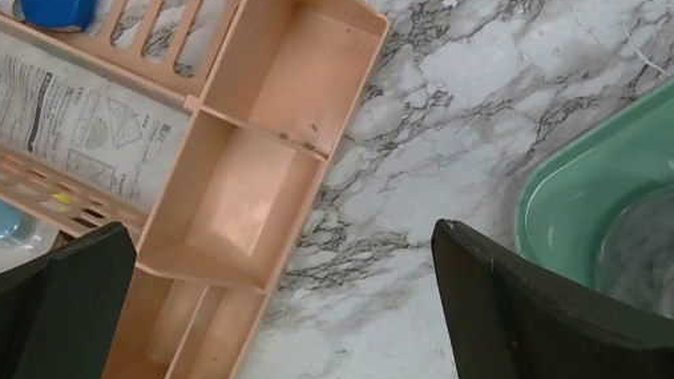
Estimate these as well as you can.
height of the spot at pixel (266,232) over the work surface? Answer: Its height is 2.6 cm.
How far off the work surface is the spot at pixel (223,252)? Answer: It's 2.4 cm up.
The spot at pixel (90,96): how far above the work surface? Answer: Its height is 1.8 cm.
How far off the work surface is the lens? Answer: The camera is at 32.0 cm.
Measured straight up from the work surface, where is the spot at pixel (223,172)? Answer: It's 2.4 cm up.
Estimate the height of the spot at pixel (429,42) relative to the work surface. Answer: Its height is 0.0 cm.
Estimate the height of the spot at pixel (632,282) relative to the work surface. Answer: It's 6.4 cm up.
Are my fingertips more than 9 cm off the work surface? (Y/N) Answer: Y
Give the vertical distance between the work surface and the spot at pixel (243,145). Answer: Its height is 2.2 cm.
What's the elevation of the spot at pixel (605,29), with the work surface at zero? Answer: It's 0.0 cm up.
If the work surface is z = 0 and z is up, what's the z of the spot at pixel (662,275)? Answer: Its height is 8.2 cm.
